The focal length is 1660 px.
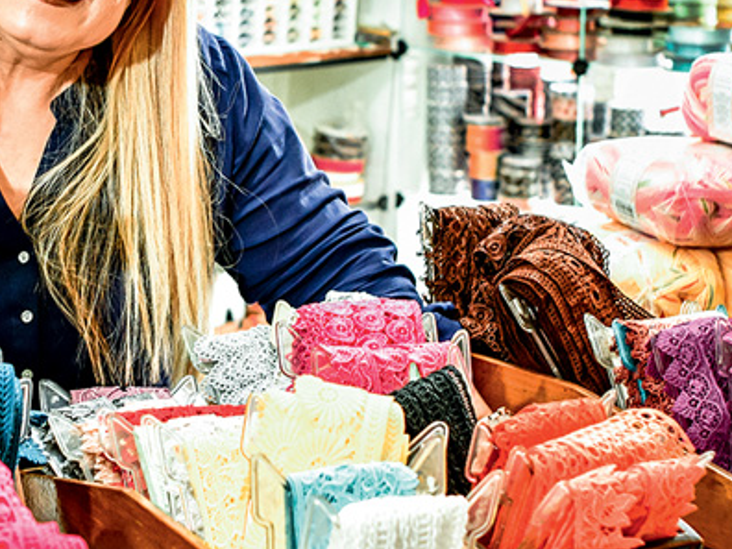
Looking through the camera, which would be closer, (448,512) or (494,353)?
(448,512)

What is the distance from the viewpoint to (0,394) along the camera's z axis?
139cm

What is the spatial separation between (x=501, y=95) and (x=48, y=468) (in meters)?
3.15

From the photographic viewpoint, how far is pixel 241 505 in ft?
4.28

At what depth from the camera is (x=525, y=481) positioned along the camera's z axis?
1.38 meters

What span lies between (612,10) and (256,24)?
0.92 m

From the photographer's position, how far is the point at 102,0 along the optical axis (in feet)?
6.47

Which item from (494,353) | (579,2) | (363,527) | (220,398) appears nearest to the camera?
(363,527)

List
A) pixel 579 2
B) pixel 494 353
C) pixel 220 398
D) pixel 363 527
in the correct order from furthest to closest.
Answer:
pixel 579 2 > pixel 494 353 > pixel 220 398 > pixel 363 527

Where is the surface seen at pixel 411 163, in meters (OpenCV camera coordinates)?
(0.12, -0.31, 4.68)

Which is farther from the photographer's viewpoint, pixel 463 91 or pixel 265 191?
pixel 463 91

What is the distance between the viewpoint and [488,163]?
14.8 feet

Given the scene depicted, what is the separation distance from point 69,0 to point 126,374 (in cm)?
48

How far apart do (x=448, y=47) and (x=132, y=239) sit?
8.43 ft

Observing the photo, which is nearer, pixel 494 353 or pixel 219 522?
pixel 219 522

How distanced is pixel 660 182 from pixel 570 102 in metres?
2.24

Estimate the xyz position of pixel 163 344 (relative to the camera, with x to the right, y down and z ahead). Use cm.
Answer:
(-26, 9, 209)

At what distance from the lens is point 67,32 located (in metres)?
1.97

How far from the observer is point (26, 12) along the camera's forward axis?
1941 millimetres

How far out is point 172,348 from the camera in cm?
210

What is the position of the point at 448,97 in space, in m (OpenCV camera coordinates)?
(0.22, -0.49, 4.59)

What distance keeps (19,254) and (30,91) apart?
22 cm

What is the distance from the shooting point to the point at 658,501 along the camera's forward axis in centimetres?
141
